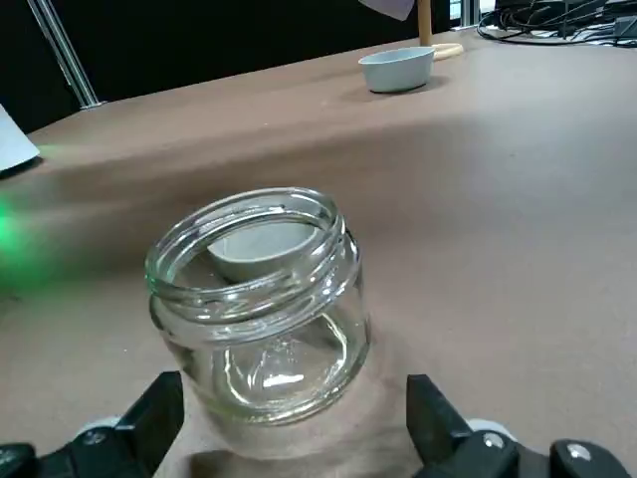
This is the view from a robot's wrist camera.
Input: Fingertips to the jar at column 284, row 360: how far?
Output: 11 millimeters
